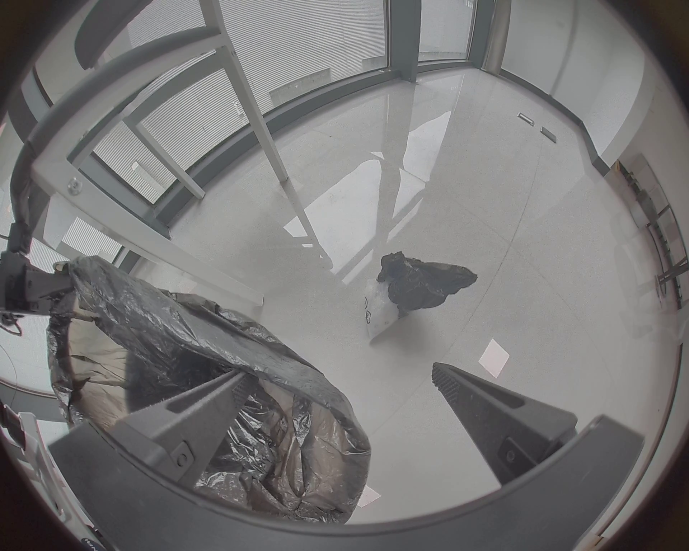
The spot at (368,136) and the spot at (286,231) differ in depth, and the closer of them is the spot at (286,231).
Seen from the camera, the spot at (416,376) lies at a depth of 311 millimetres.
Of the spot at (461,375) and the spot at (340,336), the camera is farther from the spot at (340,336).
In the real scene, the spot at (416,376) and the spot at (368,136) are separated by 711 millimetres, point to point.
